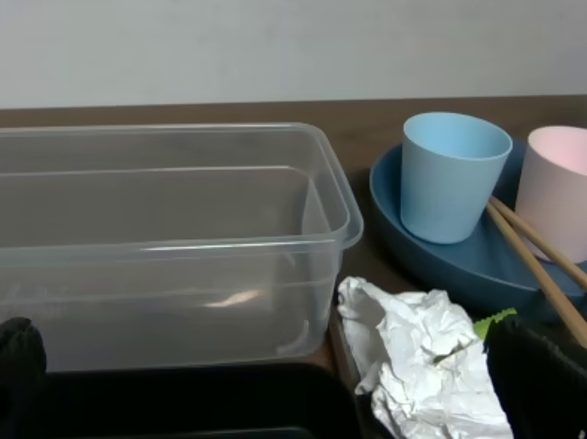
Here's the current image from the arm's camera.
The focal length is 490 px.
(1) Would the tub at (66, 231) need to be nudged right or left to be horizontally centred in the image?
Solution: right
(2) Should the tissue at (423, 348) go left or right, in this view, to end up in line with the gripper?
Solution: left
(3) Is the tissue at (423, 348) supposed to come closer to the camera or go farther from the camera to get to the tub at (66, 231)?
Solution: farther
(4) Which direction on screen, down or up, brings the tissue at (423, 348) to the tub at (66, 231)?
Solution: up
